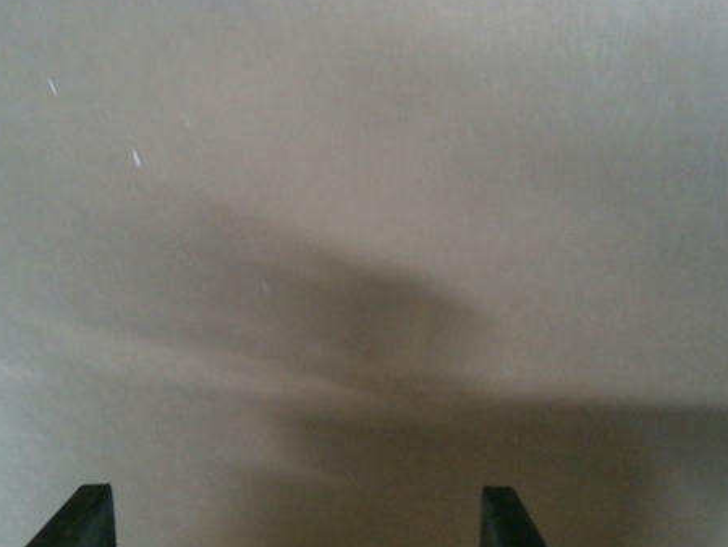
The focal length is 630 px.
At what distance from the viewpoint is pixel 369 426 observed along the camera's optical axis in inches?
7.73

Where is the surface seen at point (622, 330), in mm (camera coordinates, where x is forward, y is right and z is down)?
(175, 71, 16)

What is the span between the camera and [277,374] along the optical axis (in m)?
0.188

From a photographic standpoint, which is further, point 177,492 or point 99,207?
point 177,492

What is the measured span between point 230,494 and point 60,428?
6.2cm

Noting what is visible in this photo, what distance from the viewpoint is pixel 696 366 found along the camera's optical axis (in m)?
0.179

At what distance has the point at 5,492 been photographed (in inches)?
8.73

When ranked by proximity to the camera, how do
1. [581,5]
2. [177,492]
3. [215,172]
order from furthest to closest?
1. [177,492]
2. [215,172]
3. [581,5]

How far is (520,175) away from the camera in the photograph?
0.507 ft

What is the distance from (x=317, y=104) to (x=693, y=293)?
10.9 cm

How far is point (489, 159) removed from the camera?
0.153 meters

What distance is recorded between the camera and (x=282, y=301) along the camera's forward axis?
0.576ft

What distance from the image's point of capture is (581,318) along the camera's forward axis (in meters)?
0.173

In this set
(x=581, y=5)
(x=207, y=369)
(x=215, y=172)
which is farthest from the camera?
(x=207, y=369)

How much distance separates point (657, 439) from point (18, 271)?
0.644 ft

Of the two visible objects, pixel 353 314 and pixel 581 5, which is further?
pixel 353 314

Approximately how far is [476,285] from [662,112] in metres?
0.060

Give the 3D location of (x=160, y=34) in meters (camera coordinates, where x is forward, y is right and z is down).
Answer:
(0.142, -0.047, -0.055)

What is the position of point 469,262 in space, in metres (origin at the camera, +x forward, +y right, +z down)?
(0.167, 0.028, -0.003)

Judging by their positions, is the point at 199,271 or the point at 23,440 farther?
the point at 23,440

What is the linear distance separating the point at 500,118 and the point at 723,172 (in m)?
0.055

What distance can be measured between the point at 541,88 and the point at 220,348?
112 millimetres

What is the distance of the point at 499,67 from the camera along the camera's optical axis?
0.143 m
